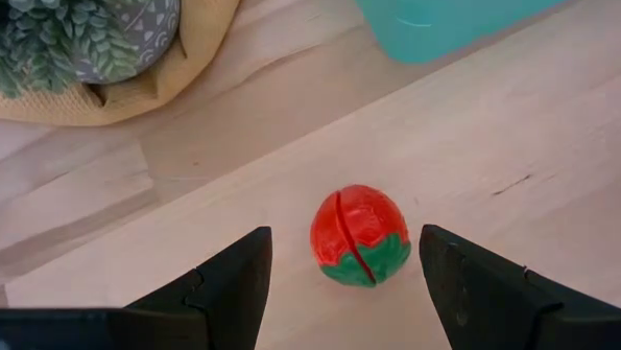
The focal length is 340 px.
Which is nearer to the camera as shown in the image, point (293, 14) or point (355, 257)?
point (355, 257)

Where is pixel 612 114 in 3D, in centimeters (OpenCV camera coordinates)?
(16.2, -3.2, 18.1)

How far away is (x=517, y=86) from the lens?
18.9 centimetres

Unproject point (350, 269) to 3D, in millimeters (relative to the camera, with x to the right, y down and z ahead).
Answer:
(17, 39, 140)

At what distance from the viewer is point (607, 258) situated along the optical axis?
16.8cm

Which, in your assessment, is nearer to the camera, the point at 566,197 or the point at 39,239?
the point at 566,197

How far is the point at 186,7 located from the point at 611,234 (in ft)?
0.836

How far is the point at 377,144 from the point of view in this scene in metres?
0.190

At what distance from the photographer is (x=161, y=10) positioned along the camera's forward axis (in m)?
0.163

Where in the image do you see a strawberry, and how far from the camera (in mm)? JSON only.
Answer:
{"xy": [359, 234], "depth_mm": 143}

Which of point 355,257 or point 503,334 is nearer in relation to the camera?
point 503,334

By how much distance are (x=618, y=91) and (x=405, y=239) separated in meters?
0.149

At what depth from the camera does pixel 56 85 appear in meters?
0.130

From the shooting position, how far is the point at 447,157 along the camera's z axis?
0.185 metres

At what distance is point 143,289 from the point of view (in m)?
0.187

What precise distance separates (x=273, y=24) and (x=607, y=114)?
195mm

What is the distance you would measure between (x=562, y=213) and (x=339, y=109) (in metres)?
0.130

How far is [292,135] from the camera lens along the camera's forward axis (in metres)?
0.196
